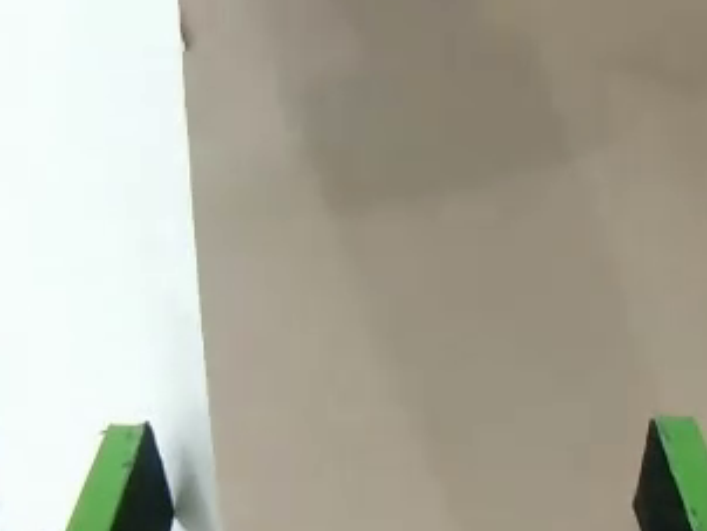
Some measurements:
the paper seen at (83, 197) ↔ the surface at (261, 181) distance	210 millimetres
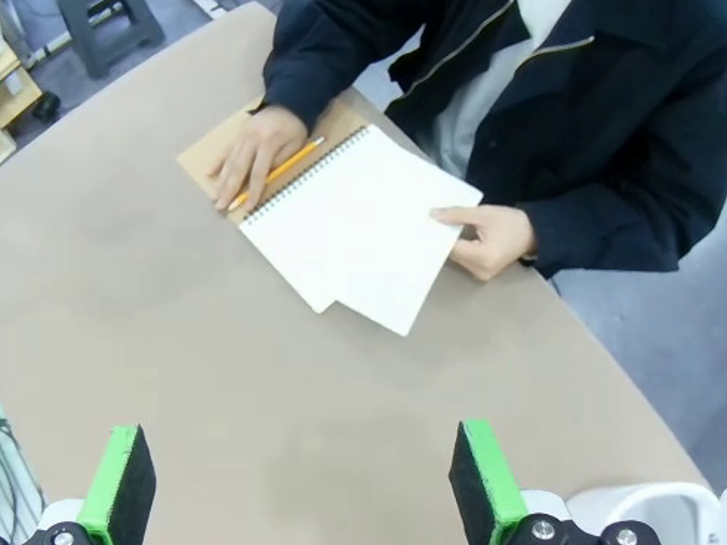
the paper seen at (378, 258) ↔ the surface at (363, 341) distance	95 millimetres
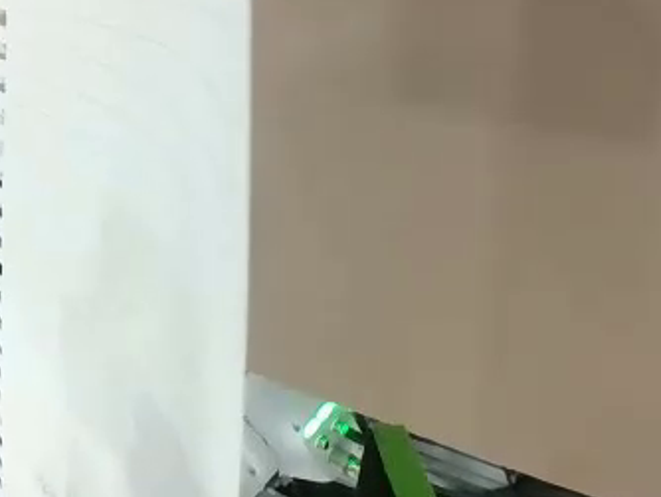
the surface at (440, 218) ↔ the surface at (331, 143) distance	82 millimetres
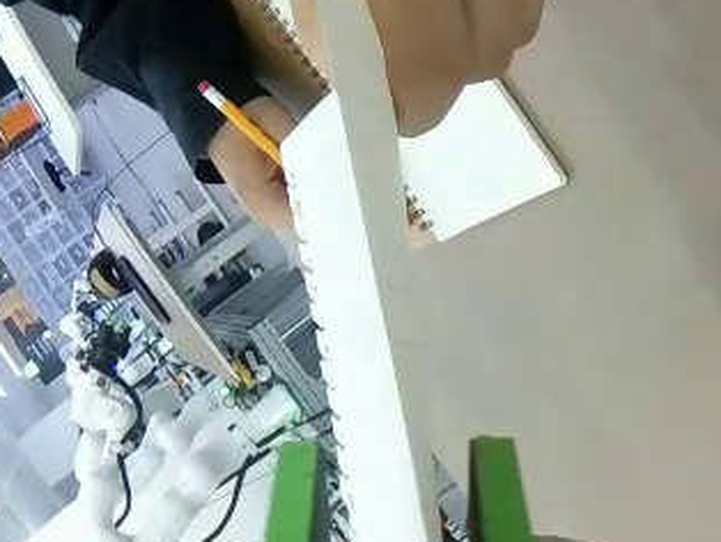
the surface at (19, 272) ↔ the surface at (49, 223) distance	432 millimetres
